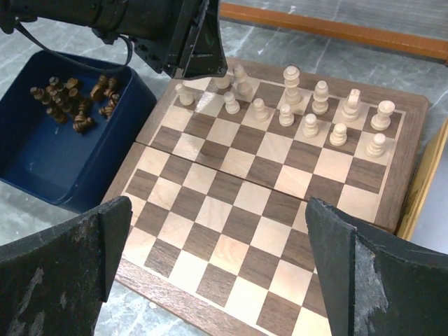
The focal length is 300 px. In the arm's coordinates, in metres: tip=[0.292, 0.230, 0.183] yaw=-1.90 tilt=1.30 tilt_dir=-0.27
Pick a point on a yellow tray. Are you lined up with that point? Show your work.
Yellow tray: pixel (428, 168)
Where the gripper would land if lowered vertically: (259, 251)
Gap right in the image ≈ 0.149 m
Gap up in the image ≈ 0.058 m
Image right, in the arm's axes = (cos(yaw), sin(yaw)) = (cos(-1.90), sin(-1.90)) = (-0.323, -0.946)
Image up, in the arm's axes = (-sin(yaw), cos(yaw)) = (0.946, -0.323)
Move = gap right × image right + gap up × image up = 0.149 × (-0.323, -0.946) + 0.058 × (0.946, -0.323) = (0.007, -0.160) m
Target = tip + move = (0.292, 0.230) + (0.007, -0.160) = (0.299, 0.070) m
Length of the move = √(0.007² + (-0.160)²) = 0.160 m
Lined up (within 0.02 m)? 0.160 ≥ 0.02, so no
